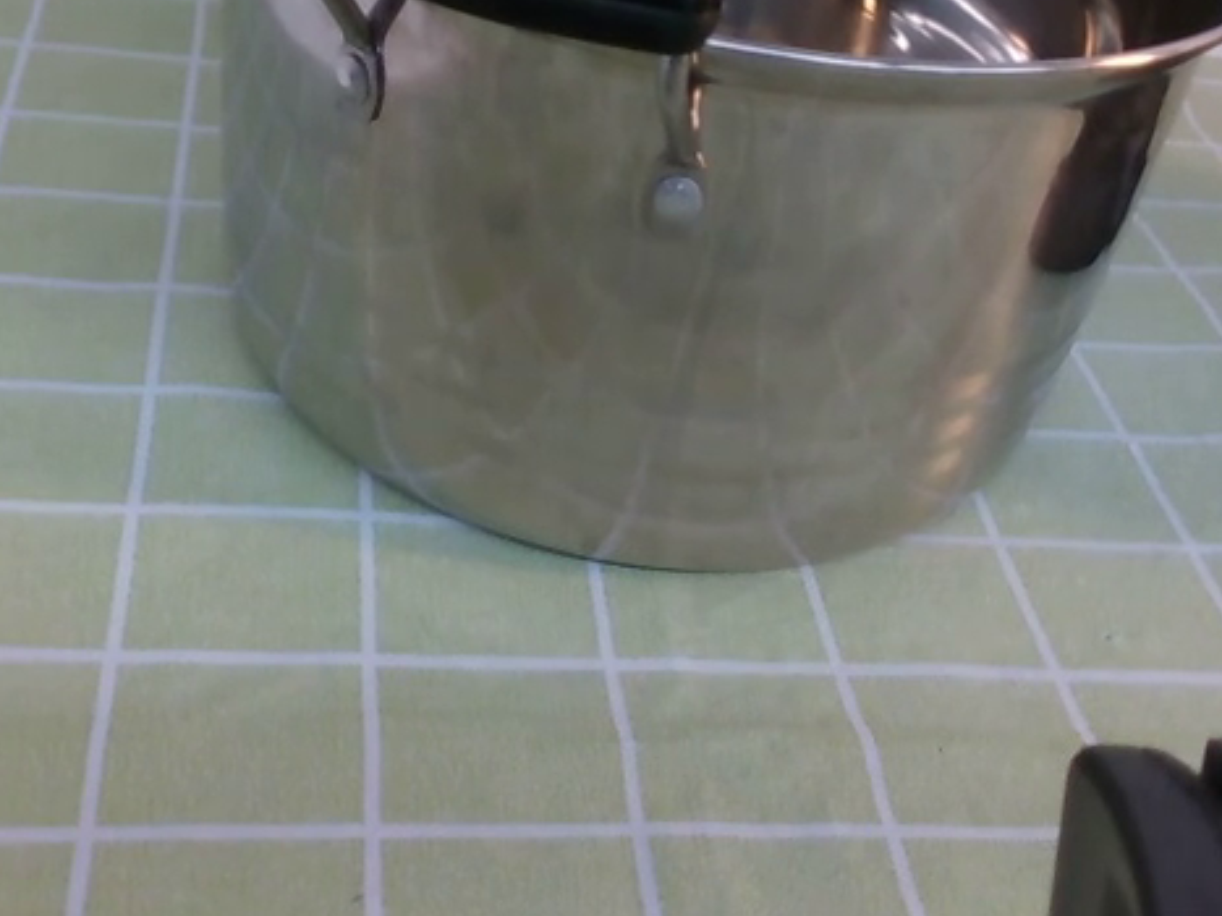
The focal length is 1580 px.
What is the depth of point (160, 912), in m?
0.269
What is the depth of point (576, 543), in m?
0.339
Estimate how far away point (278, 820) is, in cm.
28.6
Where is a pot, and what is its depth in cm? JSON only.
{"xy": [686, 158], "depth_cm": 26.3}
